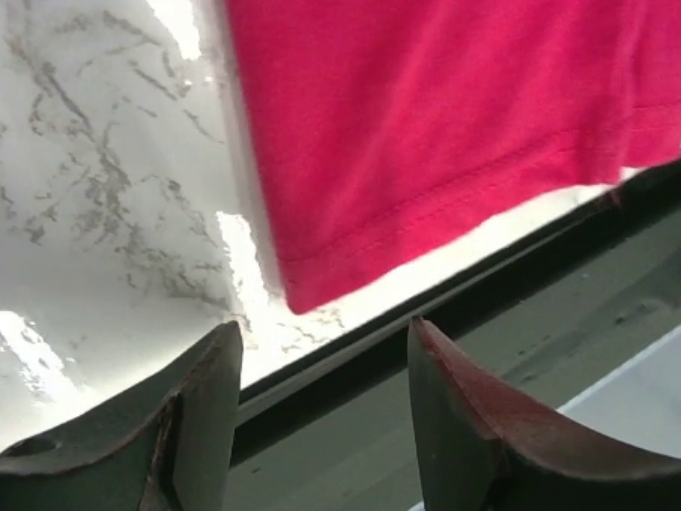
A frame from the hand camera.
The estimated distance from pixel [657, 362] to the crimson t-shirt near [471, 66] is 13 inches.
The estimated distance from pixel [528, 344] to pixel [116, 149] is 8 inches.
The estimated distance from pixel [379, 390] to pixel [522, 172] is 4 inches.
The estimated distance from pixel [354, 93] to pixel [442, 480] is 3 inches.
When the crimson t-shirt near [471, 66] and pixel [116, 149] are compared by camera distance, the farther is the crimson t-shirt near [471, 66].
Pixel [379, 390] lies at roughly 9 inches from the camera.
The distance between the lens and pixel [657, 362] is 15 inches.
Of pixel [442, 480] and pixel [522, 172], the lower depth value goes to pixel [442, 480].
